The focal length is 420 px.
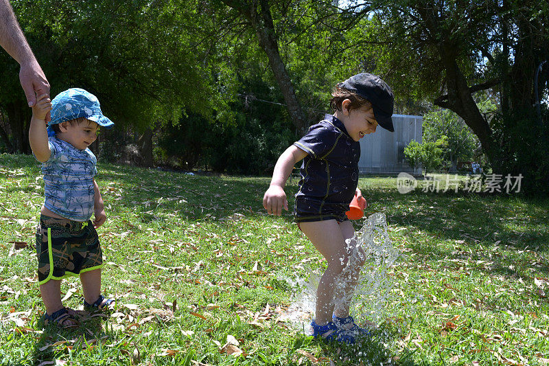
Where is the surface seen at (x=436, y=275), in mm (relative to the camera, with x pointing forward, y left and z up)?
(4629, -1777, -1014)

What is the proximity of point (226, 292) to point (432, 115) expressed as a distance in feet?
93.2

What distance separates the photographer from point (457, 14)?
974cm

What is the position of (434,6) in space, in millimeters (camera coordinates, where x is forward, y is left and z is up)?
(10539, -3994, 4396)

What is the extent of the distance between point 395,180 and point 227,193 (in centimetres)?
1219

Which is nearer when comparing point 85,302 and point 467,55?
point 85,302

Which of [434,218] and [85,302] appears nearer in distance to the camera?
[85,302]

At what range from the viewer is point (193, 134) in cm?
2506

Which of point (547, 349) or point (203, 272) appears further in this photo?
point (203, 272)

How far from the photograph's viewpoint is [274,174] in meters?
2.66

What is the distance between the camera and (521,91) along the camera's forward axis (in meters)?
11.1

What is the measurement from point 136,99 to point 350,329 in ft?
52.5

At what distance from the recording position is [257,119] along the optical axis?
2591 cm

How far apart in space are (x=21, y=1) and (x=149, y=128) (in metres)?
8.53

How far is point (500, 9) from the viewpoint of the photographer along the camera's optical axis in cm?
1021

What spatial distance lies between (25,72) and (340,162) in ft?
6.27

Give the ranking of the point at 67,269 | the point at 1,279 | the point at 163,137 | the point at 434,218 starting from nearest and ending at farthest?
the point at 67,269
the point at 1,279
the point at 434,218
the point at 163,137

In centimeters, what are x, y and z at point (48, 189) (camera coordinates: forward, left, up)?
(292, 156, -4)

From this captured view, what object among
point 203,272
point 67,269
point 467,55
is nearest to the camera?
point 67,269

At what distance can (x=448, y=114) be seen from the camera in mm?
28484

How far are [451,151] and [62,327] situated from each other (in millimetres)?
30542

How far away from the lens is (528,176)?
1084cm

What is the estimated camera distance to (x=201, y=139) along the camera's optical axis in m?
25.0
